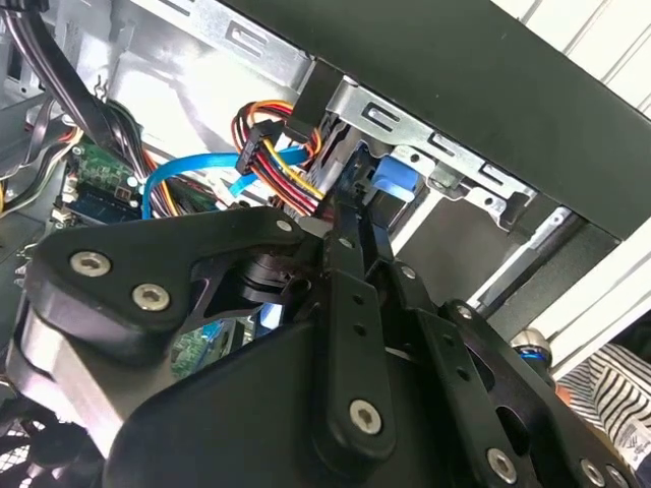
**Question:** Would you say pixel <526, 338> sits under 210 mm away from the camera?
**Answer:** no

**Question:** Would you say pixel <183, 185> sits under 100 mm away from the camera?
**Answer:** no

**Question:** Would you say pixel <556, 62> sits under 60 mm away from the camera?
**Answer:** no

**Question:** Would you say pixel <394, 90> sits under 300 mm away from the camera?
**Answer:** yes

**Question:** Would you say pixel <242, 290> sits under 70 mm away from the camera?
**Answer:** no

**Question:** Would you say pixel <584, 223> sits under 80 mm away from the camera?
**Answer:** no

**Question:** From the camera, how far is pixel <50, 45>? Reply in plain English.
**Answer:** Roughly 156 mm from the viewpoint.

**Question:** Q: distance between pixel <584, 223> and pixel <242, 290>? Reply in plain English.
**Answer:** Close to 126 mm.

